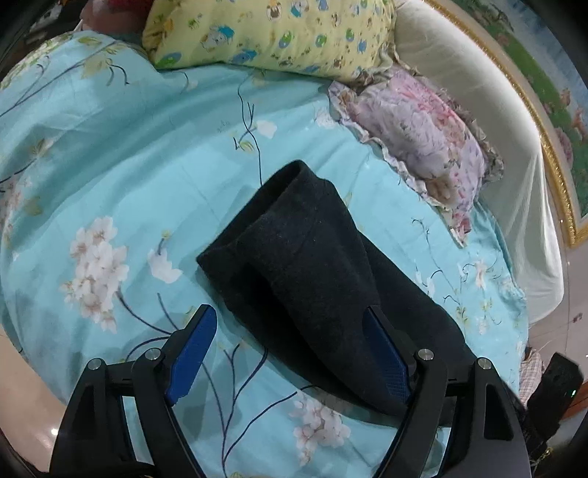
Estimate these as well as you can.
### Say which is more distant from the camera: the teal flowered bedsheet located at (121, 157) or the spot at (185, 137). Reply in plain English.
Of the teal flowered bedsheet located at (121, 157) and the spot at (185, 137), the more distant from the viewpoint is the spot at (185, 137).

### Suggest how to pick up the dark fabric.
Pinch a raised fold and lift gently.

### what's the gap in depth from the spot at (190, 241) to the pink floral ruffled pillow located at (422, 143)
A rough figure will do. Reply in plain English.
The difference in camera distance, the pink floral ruffled pillow located at (422, 143) minus the spot at (190, 241), is 20cm.

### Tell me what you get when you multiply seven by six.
Seven multiplied by six is forty-two.

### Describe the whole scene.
A dark, folded piece of fabric lies on a light blue sheet printed with pale blossoms and dark branches. Patterned and white pillows sit around the far side, including a yellow one and a ruffled pink one. Black gripper fingers with blue pads reach in from the bottom of the view.

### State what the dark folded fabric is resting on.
The dark fabric is lying on a light blue sheet with a floral print.

